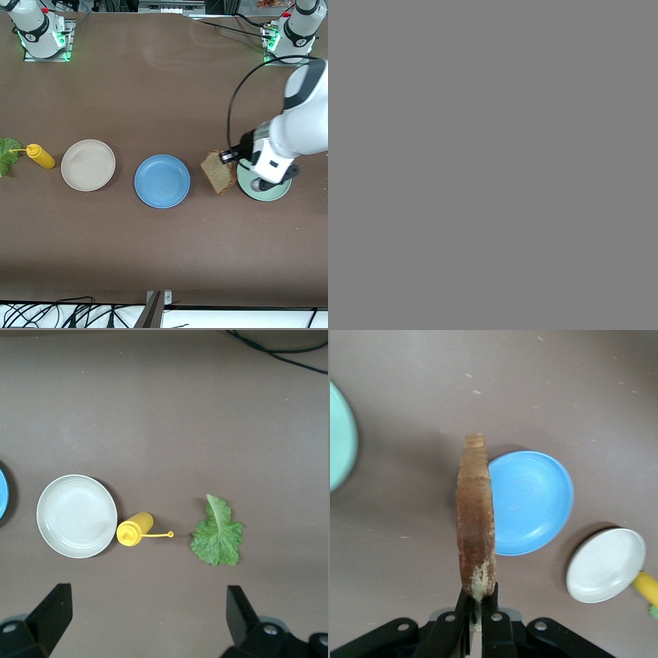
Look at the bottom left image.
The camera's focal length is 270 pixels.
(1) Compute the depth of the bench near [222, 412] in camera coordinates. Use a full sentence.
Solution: In camera coordinates, the bench near [222, 412] has a depth of 585 mm.
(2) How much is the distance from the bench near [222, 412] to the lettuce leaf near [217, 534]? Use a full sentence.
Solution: The actual distance between the bench near [222, 412] and the lettuce leaf near [217, 534] is close to 272 mm.
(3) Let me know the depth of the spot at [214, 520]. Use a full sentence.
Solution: The range from the camera to the spot at [214, 520] is 596 mm.
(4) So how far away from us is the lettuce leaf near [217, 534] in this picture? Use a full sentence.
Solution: Relative to the camera, the lettuce leaf near [217, 534] sits at a depth of 588 mm.
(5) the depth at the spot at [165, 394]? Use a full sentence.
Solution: Along the camera's viewing axis, the spot at [165, 394] is 597 mm out.
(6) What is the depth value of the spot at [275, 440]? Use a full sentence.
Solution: Relative to the camera, the spot at [275, 440] sits at a depth of 576 mm.
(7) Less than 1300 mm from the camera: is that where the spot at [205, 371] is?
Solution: Yes
